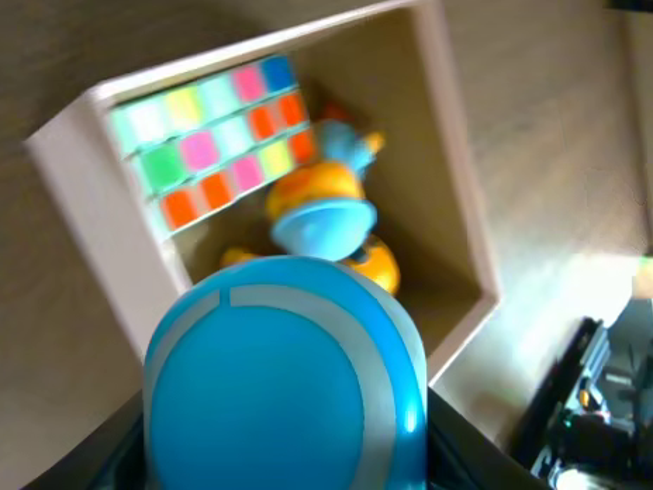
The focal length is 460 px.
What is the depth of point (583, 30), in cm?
62.2
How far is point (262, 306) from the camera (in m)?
0.071
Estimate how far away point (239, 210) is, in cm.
28.0
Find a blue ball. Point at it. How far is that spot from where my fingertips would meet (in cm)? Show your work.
Where the fingertips would meet: at (282, 399), depth ≈ 9.5 cm
Blue ball: at (284, 396), depth ≈ 6.6 cm
Ahead = object depth - fingertip depth = 6.6 - 9.5 = -2.9 cm
Right of the fingertips ≈ 0.1 cm
Down from the fingertips ≈ -1.1 cm
Total distance = √(ahead² + right² + down²) = √((-2.9)² + 0.1² + (-1.1)²) = 3.1 cm
